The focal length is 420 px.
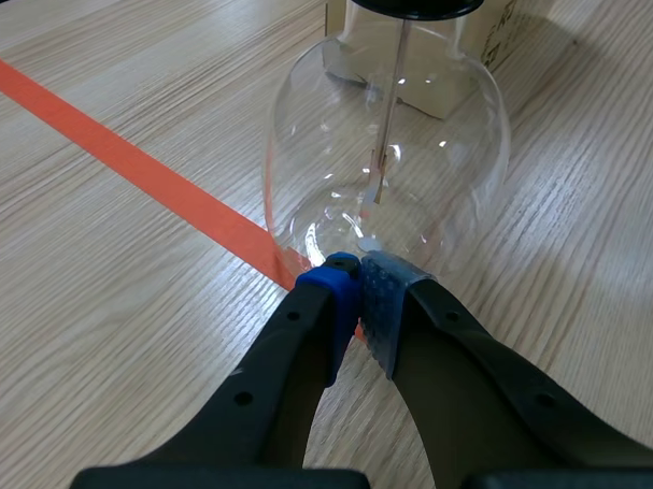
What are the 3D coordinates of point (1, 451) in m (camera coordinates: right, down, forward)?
(-0.117, 0.075, 0.150)

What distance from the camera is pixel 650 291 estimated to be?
0.19m

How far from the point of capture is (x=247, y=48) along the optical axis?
0.31m

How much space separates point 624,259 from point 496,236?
0.06m

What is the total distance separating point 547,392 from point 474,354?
1.3cm

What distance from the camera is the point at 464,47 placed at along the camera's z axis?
22.1 centimetres

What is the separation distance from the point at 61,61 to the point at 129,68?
0.165 feet

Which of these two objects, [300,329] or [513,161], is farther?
[513,161]

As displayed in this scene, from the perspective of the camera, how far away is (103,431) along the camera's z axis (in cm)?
15.4

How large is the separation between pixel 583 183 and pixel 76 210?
27.4 cm

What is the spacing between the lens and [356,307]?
12.1 cm

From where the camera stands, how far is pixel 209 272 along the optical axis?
19.6cm

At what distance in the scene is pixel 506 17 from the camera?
252 millimetres

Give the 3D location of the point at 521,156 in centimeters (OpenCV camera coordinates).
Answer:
(11.4, -5.2, 24.7)

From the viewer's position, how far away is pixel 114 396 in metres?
0.16

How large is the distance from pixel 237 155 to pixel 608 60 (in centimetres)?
28.0

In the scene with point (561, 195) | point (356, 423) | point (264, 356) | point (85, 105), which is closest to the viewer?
point (264, 356)

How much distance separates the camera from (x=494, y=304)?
0.19 m

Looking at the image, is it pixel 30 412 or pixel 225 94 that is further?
pixel 225 94

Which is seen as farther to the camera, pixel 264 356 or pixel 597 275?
pixel 597 275

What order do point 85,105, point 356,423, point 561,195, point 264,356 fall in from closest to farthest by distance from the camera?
point 264,356 < point 356,423 < point 561,195 < point 85,105

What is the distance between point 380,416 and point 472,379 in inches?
3.68

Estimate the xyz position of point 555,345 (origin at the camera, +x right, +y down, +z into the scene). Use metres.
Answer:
(0.098, 0.043, 0.178)
